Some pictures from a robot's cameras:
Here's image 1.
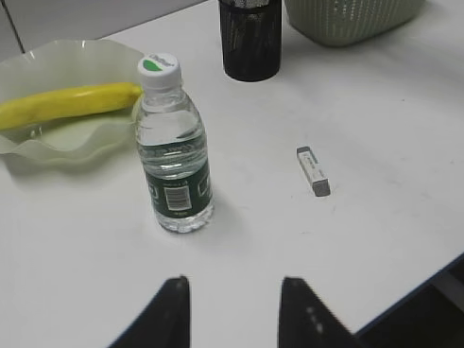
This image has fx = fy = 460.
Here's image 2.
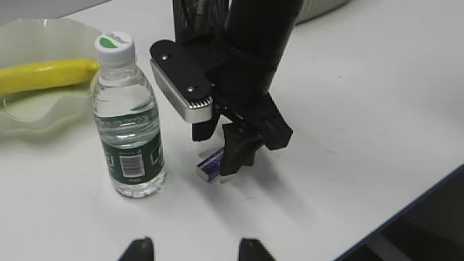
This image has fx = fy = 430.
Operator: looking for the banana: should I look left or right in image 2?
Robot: Left.
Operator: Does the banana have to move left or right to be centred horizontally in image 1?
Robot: Right.
